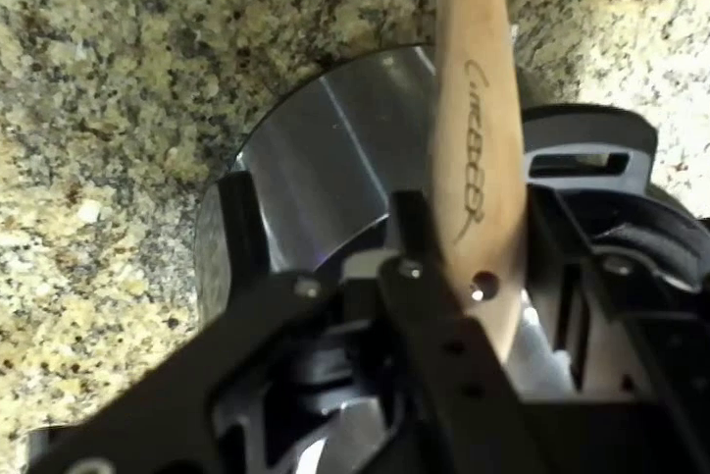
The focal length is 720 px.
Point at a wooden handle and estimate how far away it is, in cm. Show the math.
Position in the image: (477, 129)
Endpoints: (438, 88), (516, 86)
Size in the image = √((516 − 438)² + (88 − 86)²) = 78 px
Actual size ≈ 1.8 cm
Depth = focal length × actual size ÷ size in the image = 720 × 1.8 ÷ 78 = 16.6 cm
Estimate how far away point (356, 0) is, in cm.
41.3
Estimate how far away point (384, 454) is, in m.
0.088
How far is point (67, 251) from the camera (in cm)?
44.8
